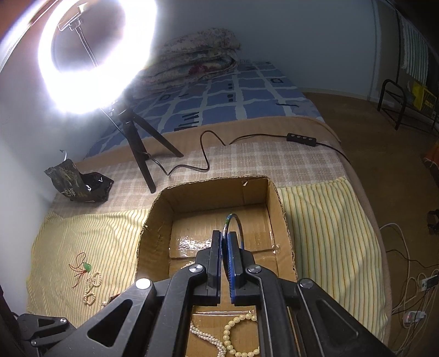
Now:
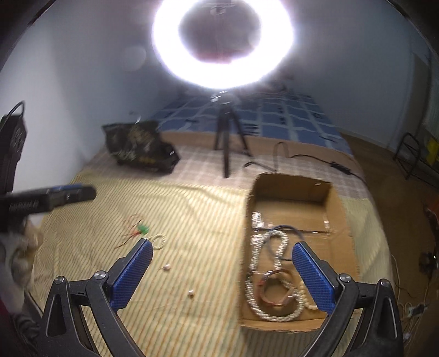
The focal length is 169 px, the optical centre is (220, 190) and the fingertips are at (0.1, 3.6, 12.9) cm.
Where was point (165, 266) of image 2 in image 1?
[103, 303]
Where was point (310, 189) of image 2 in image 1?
[241, 189]
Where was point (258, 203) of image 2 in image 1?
[176, 223]
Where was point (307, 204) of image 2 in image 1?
[245, 210]
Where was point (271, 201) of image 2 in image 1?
[195, 216]
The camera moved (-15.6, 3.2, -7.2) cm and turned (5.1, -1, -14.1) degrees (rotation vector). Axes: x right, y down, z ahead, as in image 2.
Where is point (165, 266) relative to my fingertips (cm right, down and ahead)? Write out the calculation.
In image 1: (103, 303)
Lens distortion: too large to triangulate
Depth: about 25.7 cm
Right of the camera: about -9.5 cm
Down from the camera: about 13.0 cm
From the fingertips = (right, down, depth) - fingertips = (-9.5, 13.0, 25.7) - (0.1, 3.6, 12.9) = (-9.6, 9.4, 12.8) cm
If I closed now, would that point be between the fingertips? no
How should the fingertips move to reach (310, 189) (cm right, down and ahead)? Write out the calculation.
In image 1: (241, 189)
Lens distortion: too large to triangulate
Depth: about 31.2 cm
Right of the camera: about 18.4 cm
Down from the camera: about -0.4 cm
From the fingertips = (right, down, depth) - fingertips = (18.4, -0.4, 31.2) - (0.1, 3.6, 12.9) = (18.3, -4.0, 18.3) cm
If I closed now, would that point be between the fingertips? no
